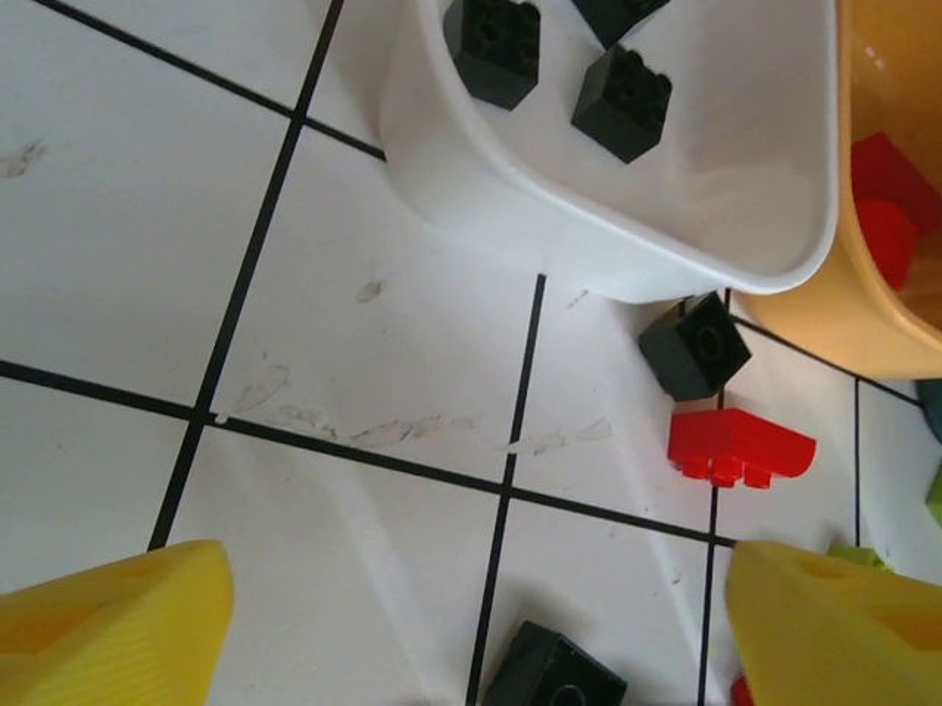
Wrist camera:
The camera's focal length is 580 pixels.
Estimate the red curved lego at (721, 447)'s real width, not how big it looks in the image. about 2.6 cm
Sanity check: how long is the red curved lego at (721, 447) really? about 5.5 cm
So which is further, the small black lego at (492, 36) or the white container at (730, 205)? the white container
